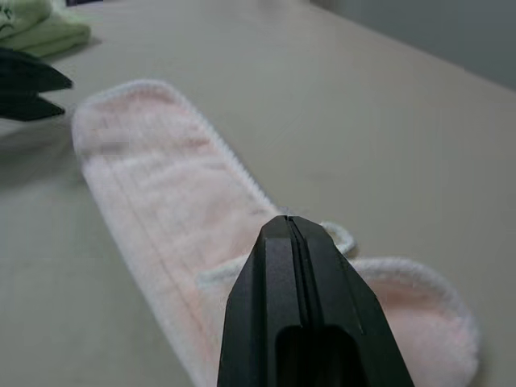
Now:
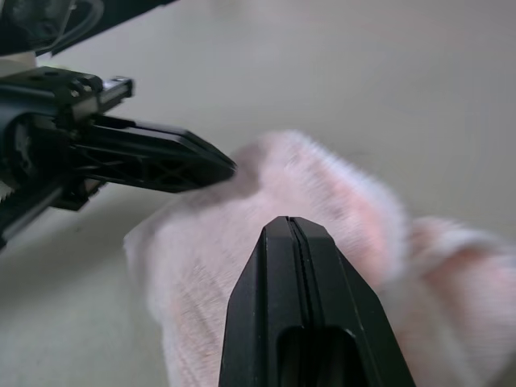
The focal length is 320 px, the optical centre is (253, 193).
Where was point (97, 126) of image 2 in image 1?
moved
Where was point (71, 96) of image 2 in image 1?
moved
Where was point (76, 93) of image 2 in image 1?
moved
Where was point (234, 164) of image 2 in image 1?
moved
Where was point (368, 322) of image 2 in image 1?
on the gripper
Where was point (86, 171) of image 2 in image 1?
moved
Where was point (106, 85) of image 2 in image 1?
moved
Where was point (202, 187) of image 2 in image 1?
moved
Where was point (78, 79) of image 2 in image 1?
moved
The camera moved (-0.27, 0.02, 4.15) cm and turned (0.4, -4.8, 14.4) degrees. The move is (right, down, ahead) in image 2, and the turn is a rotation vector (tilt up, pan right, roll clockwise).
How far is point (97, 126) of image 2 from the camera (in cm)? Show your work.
Same point in image 1: it moved, so can't triangulate
Depth by eye ≈ 15.5 cm
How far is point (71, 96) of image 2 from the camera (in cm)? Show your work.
Same point in image 1: it moved, so can't triangulate
Depth by eye ≈ 14.2 cm
